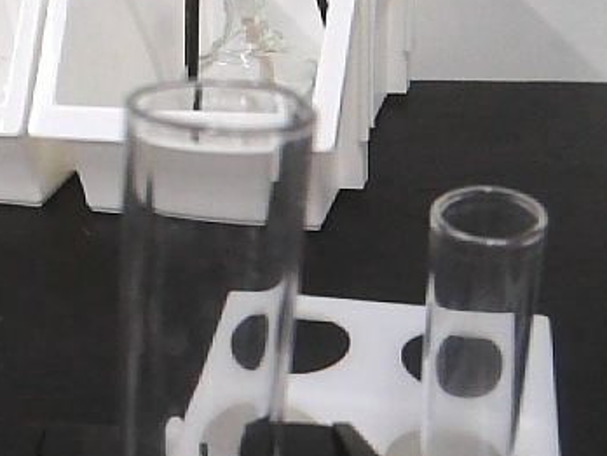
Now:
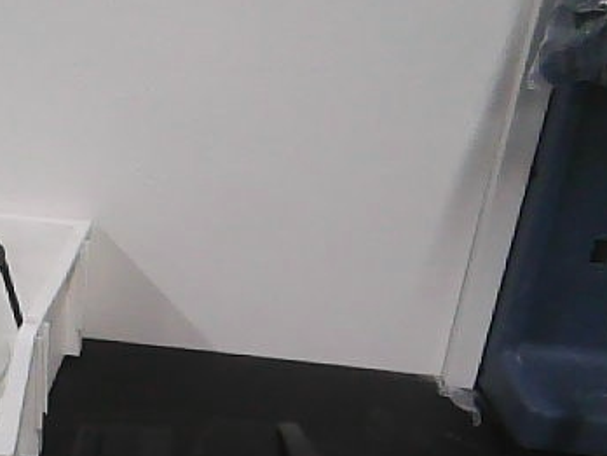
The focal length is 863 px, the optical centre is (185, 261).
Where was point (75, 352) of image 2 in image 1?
[402, 88]
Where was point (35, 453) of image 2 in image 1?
[359, 182]
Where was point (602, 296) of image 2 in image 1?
out of view
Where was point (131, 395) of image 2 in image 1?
[486, 130]
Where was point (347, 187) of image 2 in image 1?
out of view
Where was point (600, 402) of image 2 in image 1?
out of view
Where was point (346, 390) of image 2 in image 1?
out of view
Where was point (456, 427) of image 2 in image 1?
out of view
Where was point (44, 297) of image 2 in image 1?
out of view
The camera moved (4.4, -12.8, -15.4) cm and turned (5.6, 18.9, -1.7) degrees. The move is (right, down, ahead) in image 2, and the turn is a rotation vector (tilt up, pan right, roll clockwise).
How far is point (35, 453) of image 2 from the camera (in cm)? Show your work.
Match in image 1: (359, 182)
Lens distortion: small
Without the rotation = (359, 182) rotated by (-5.6, -18.9, 1.7) degrees = (72, 269)
Disparity in y = 269 − 453 = -184 px
Pixels from centre = 269 − 261 = 8 px
Depth = (focal length × move down − pixels from centre × move ahead) / disparity = (863 × (-12.8) − 8 × (-15.4)) / (-184) = (-11046.4 − (-123.2)) / (-184) = -10923.2 / (-184) = 59.4 cm
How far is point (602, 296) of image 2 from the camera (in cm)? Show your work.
Match in image 1: out of view, so can't triangulate
Depth ≈ 67.1 cm
